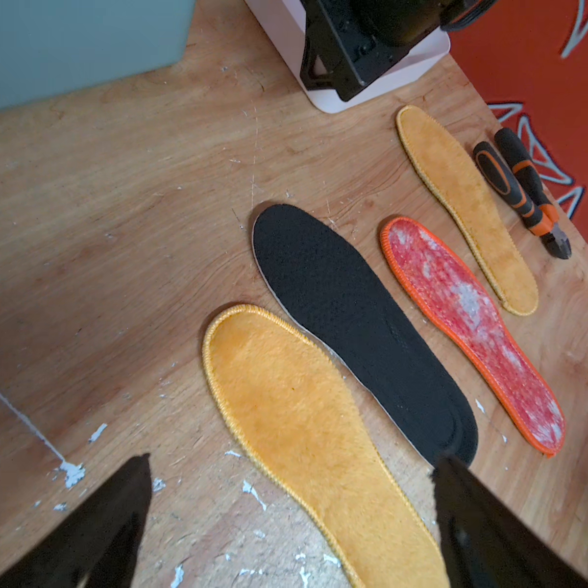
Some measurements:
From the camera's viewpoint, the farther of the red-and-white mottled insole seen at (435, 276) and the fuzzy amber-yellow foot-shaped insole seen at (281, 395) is the red-and-white mottled insole.
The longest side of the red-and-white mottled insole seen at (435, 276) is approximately 9.6 inches.
